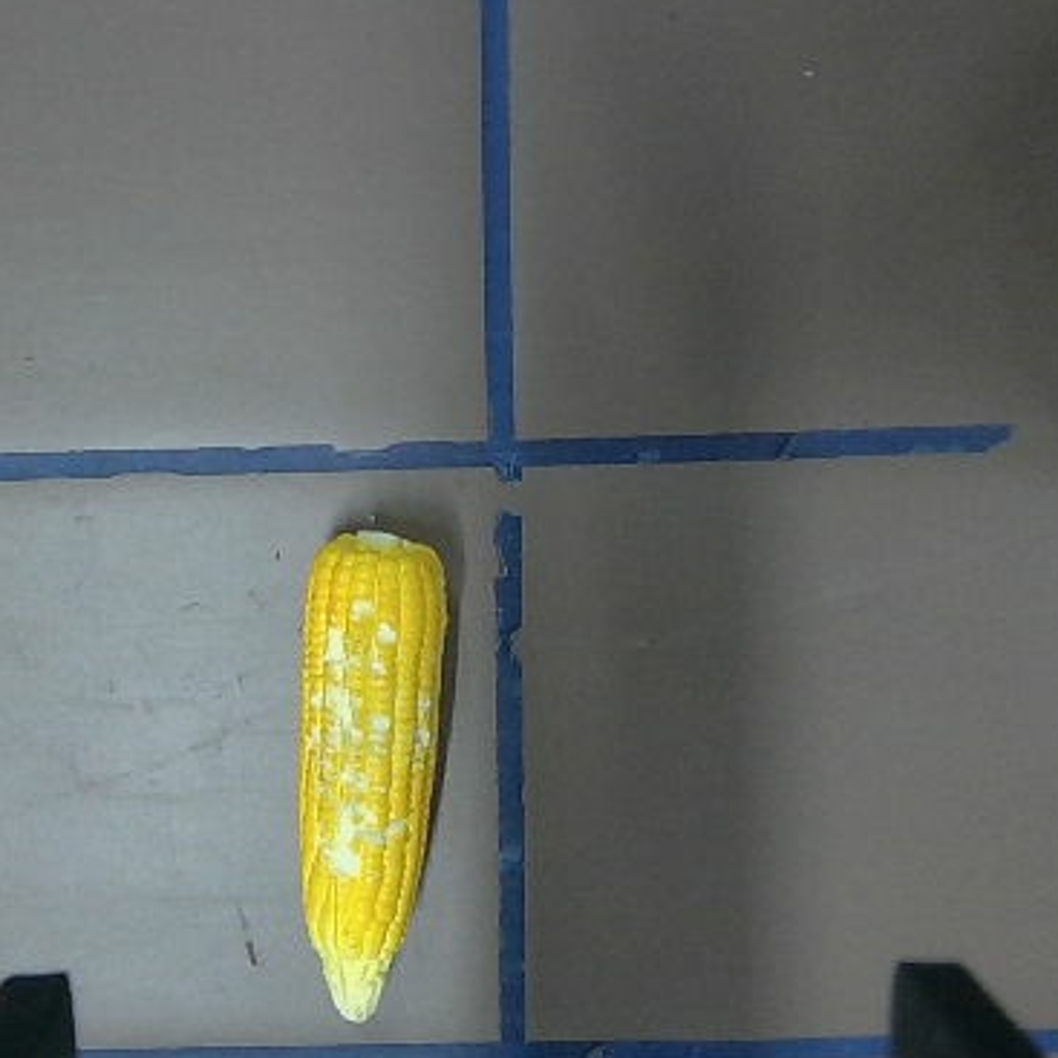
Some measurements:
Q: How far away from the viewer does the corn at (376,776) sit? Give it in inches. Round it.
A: 18
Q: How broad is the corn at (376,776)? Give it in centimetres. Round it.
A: 5
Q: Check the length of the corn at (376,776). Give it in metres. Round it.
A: 0.18
